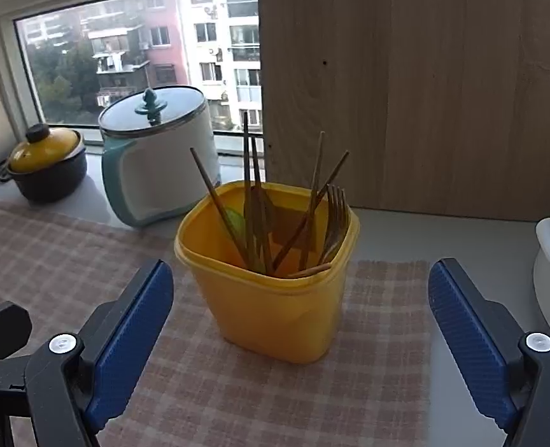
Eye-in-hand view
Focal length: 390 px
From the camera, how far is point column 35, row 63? 751 millimeters.
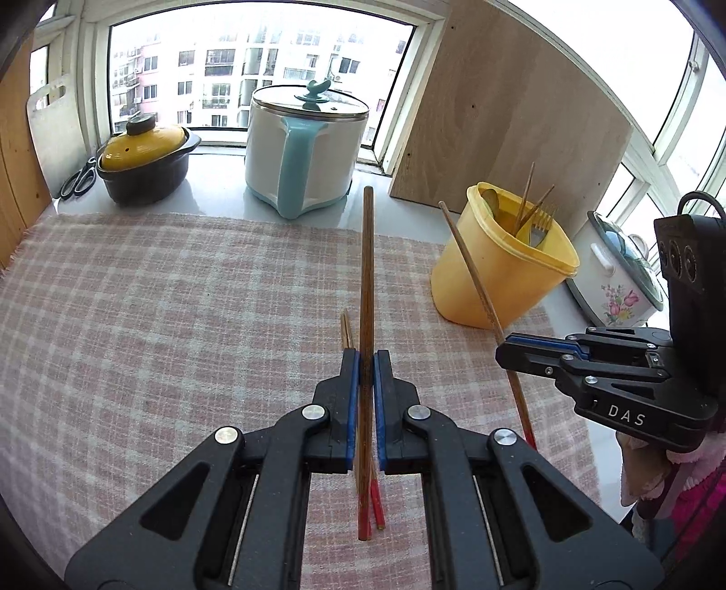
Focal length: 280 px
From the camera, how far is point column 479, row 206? 246 millimeters.
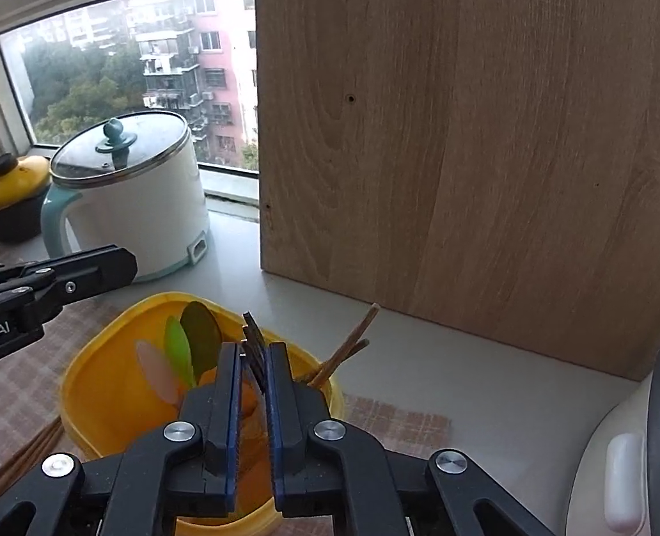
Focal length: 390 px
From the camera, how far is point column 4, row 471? 236 millimeters.
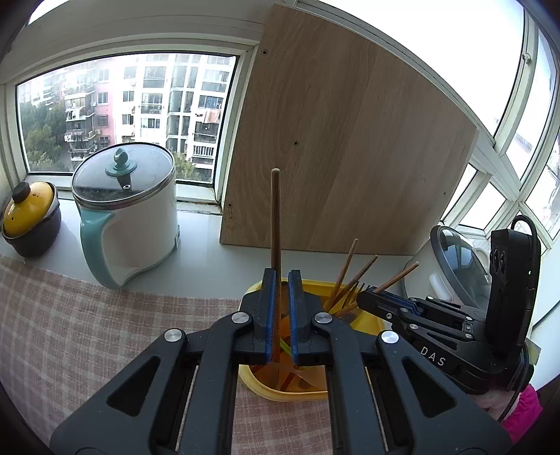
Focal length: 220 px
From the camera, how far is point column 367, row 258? 479 millimeters.
